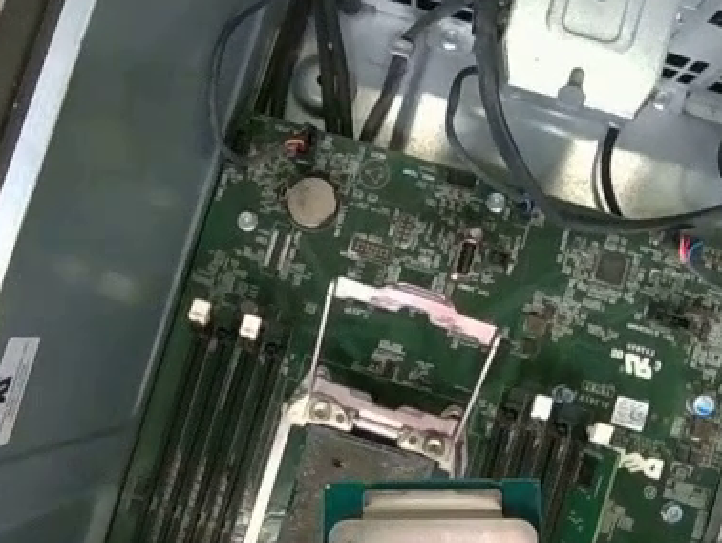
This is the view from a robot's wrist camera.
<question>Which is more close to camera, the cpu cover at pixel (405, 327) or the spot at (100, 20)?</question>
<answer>the spot at (100, 20)</answer>
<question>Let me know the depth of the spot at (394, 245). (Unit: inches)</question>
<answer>12.1in</answer>
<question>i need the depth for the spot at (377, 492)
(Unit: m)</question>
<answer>0.156m</answer>
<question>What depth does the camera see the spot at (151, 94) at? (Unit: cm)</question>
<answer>23.1cm</answer>
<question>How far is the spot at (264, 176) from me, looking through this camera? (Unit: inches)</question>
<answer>12.3in</answer>
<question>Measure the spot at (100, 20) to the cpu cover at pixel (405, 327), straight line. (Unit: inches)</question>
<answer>6.7in</answer>
